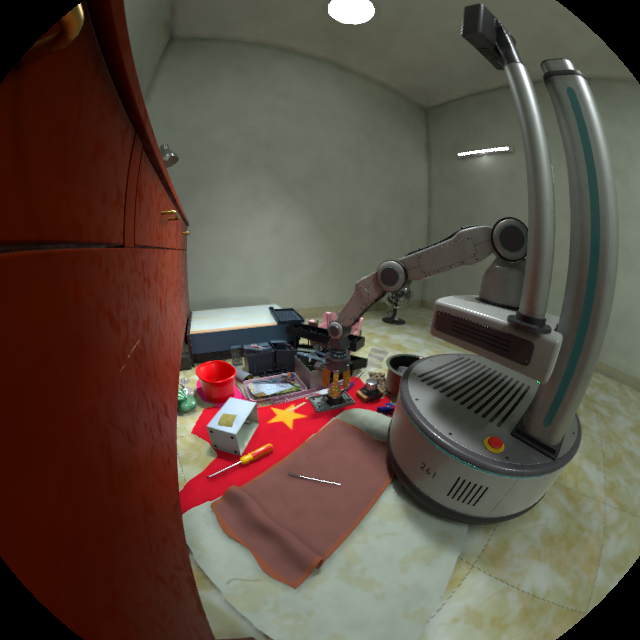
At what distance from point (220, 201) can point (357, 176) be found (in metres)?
1.19

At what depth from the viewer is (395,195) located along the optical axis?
6.845 feet

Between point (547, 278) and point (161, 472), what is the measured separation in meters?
0.64

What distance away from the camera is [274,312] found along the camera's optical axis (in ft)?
4.67

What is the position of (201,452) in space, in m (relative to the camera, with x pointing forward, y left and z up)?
(0.580, 0.354, -0.396)

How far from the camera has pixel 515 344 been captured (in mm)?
305

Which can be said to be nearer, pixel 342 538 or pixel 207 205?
pixel 342 538

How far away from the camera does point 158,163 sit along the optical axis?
0.30 metres

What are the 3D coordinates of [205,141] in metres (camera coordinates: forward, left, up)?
(1.222, 0.806, 1.256)

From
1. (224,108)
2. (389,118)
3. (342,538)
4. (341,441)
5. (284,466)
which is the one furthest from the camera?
(389,118)

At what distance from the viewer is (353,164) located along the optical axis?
1.79 metres

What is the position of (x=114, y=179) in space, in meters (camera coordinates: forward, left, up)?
(0.153, 0.215, 0.147)

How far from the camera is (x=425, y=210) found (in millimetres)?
2329

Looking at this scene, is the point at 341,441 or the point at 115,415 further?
the point at 341,441

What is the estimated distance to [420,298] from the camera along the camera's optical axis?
8.656 feet

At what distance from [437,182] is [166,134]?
2.62 meters

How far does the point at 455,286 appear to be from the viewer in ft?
7.22

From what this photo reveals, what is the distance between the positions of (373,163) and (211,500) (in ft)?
8.25

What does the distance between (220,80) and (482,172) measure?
8.024ft

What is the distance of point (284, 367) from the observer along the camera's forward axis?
1093mm

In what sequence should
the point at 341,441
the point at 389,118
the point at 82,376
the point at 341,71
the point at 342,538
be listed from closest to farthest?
the point at 82,376 < the point at 342,538 < the point at 341,441 < the point at 341,71 < the point at 389,118

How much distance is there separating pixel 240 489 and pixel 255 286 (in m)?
1.47

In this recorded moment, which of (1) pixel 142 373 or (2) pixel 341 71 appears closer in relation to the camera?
(1) pixel 142 373
